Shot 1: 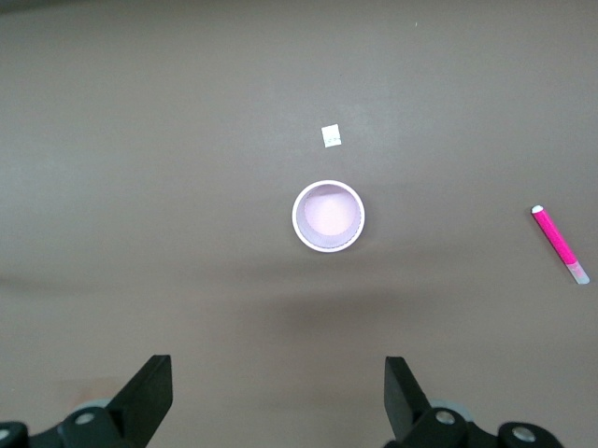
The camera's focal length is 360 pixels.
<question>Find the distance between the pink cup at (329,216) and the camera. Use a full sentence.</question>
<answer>The pink cup at (329,216) has a depth from the camera of 0.531 m.</answer>
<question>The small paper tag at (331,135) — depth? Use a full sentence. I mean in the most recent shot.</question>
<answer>The small paper tag at (331,135) sits 0.522 m from the camera.</answer>
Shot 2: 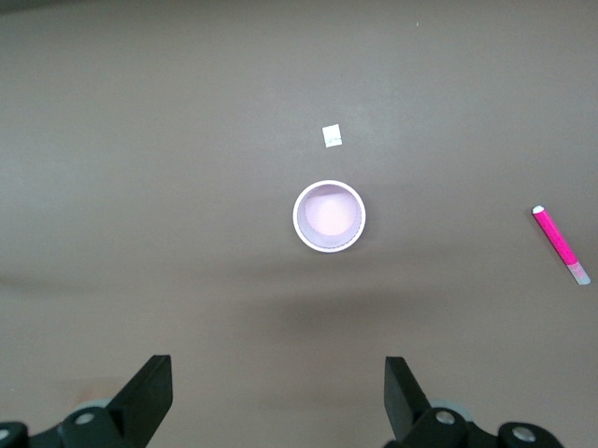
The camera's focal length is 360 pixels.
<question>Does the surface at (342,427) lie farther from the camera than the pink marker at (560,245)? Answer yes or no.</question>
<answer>yes</answer>
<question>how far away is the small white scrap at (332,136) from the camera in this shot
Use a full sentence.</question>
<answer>The estimated depth of the small white scrap at (332,136) from the camera is 0.522 m.</answer>
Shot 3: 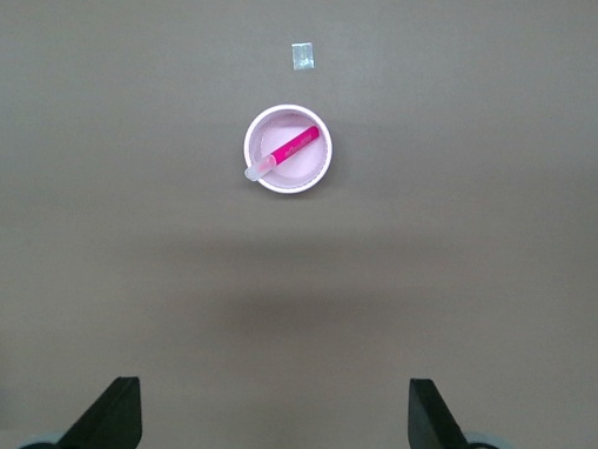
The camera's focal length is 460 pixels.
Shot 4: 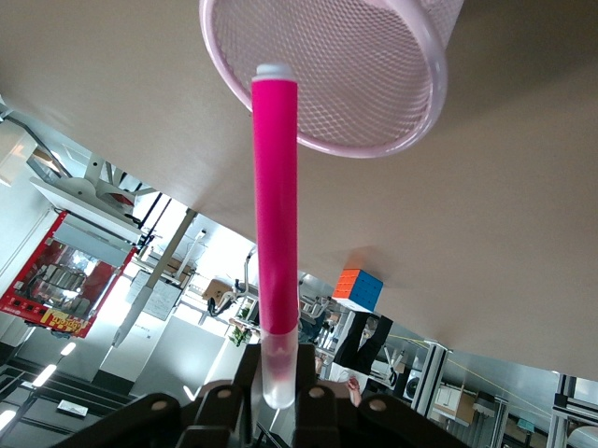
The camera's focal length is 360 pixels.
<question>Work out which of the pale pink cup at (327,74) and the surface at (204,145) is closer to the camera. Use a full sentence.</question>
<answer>Looking at the pale pink cup at (327,74) and the surface at (204,145), the camera sits closer to the pale pink cup at (327,74).</answer>
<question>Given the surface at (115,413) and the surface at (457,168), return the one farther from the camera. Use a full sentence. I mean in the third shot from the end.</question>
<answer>Of the surface at (115,413) and the surface at (457,168), the camera is farther from the surface at (457,168).</answer>
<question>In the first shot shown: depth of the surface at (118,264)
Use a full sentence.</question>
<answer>The surface at (118,264) is at a depth of 0.583 m.</answer>
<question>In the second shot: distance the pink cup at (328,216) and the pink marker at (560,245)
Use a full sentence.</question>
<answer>The segment joining the pink cup at (328,216) and the pink marker at (560,245) has a length of 0.331 m.</answer>
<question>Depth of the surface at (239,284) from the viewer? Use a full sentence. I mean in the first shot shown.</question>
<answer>The camera sees the surface at (239,284) at a depth of 0.568 m.</answer>
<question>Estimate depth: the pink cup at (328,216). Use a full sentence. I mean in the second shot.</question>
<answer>The estimated depth of the pink cup at (328,216) from the camera is 0.531 m.</answer>
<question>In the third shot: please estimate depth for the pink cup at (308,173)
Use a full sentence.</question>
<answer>The depth of the pink cup at (308,173) is 0.542 m.</answer>
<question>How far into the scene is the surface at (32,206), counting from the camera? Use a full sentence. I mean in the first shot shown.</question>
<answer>The camera is separated from the surface at (32,206) by 0.584 m.</answer>
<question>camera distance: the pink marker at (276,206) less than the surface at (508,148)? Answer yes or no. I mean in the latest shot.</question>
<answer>yes</answer>
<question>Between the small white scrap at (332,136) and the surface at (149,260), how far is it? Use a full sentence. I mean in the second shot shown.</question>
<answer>The surface at (149,260) and the small white scrap at (332,136) are 0.344 m apart.</answer>
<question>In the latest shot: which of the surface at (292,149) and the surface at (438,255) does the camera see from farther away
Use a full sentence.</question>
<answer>Checking the surface at (292,149) against the surface at (438,255), the farther from the camera turns out to be the surface at (438,255).</answer>
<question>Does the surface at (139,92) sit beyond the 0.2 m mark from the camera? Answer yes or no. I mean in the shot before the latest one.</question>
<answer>yes</answer>
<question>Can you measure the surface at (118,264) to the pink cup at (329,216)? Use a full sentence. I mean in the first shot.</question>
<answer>The estimated distance from the pink cup at (329,216) to the surface at (118,264) is 0.348 m.</answer>
